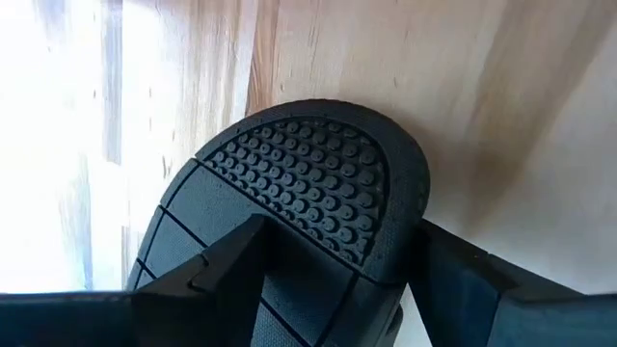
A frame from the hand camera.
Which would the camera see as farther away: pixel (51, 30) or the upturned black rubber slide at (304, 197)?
pixel (51, 30)
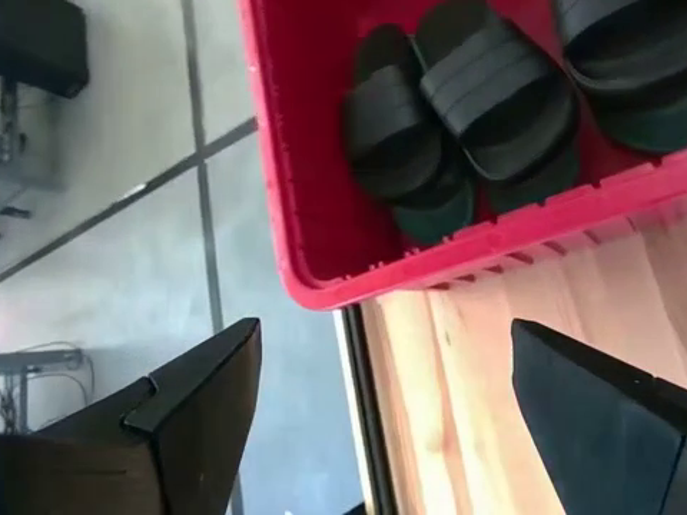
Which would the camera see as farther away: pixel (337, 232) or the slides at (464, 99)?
pixel (337, 232)
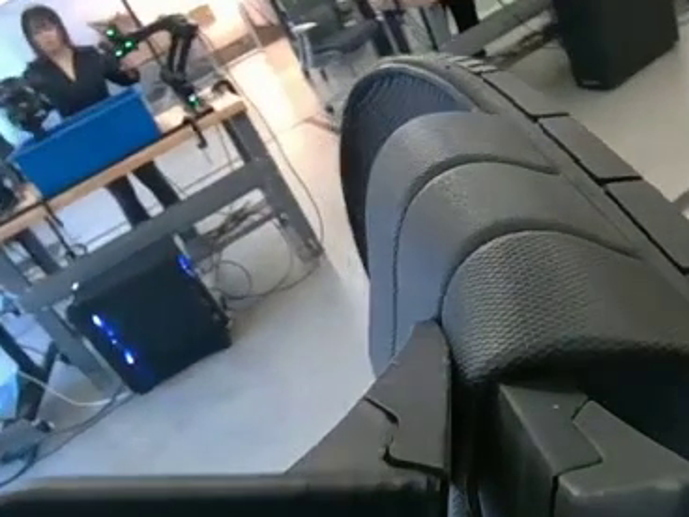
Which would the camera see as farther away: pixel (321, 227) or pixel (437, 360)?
pixel (321, 227)
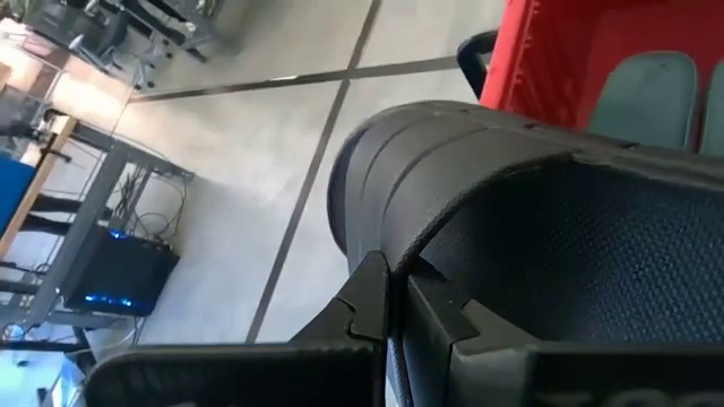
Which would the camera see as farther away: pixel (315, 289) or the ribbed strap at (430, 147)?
pixel (315, 289)
